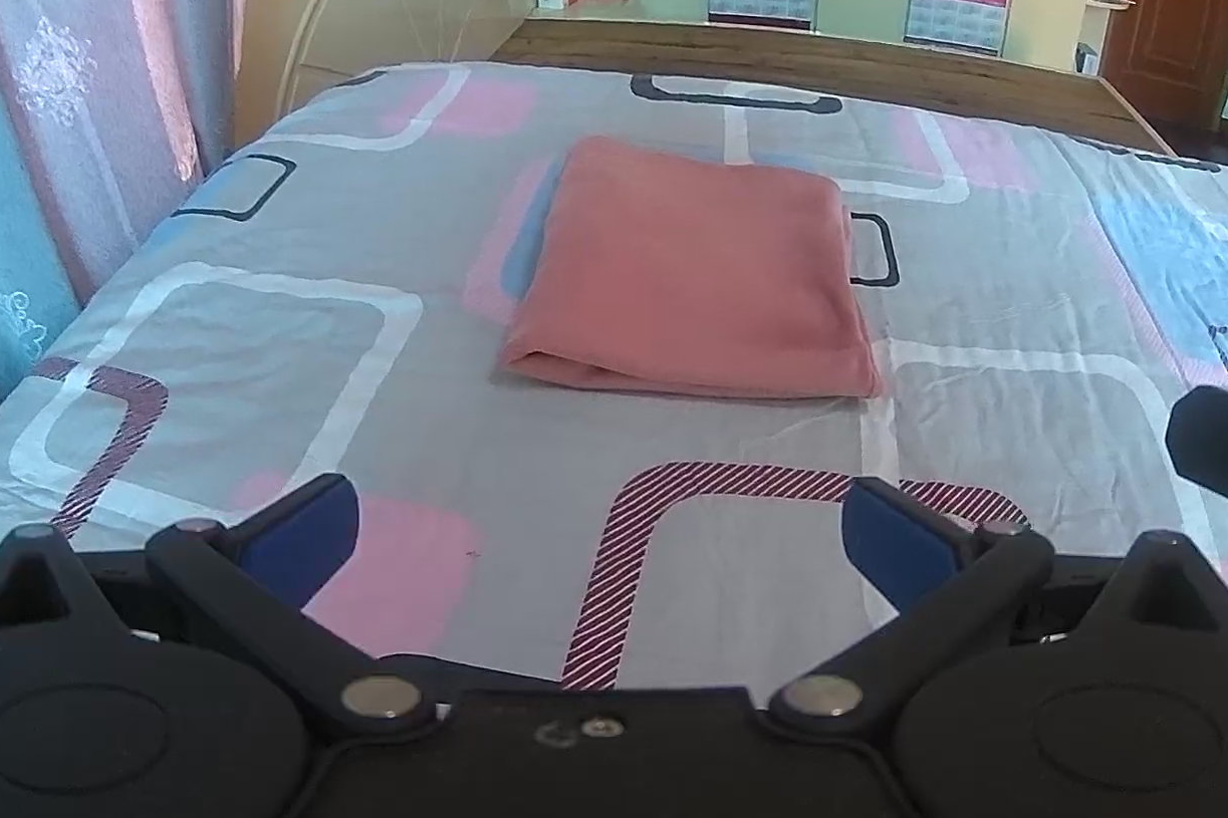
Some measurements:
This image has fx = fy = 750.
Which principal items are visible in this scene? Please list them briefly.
Folded cloth, bed with patterned sheet, curtains, gripper, brown door.
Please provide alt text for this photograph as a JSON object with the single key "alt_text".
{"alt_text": "A folded coral-pink cloth lies on a bed covered with a patterned sheet, viewed from behind the open jaws of a black gripper."}
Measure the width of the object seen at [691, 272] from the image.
About 0.250 metres, judging by the image.
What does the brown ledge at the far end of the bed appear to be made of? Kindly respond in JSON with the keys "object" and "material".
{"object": "brown ledge at the far end of the bed", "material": "wood or a wood-effect material"}
